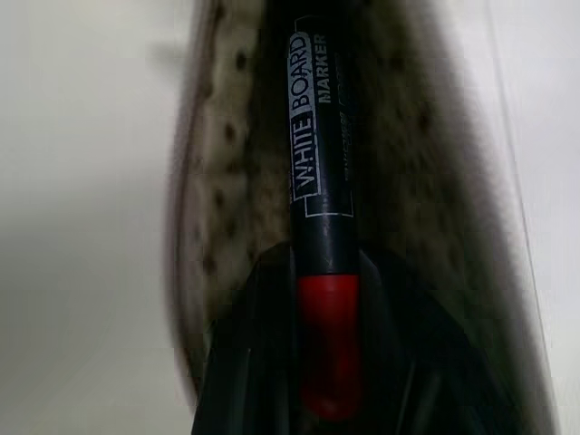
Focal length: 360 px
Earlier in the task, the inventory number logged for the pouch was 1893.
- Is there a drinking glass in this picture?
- No, there is no drinking glass in the picture.
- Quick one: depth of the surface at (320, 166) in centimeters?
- approx. 9.3 cm
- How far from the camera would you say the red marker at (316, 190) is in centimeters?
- approx. 9.2 cm
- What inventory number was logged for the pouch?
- 1893
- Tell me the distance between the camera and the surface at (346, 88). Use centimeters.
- approx. 10.2 cm
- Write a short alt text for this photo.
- A black whiteboard marker with a red end lies in an open, spotted pouch on a pale surface, with dark gripper fingers nearby.
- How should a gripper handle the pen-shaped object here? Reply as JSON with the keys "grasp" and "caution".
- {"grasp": "close the fingers gently on opposite sides of the barrel", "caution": "avoid pinching the fabric around it or pulling off the cap"}
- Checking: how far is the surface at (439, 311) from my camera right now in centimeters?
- approx. 6.6 cm
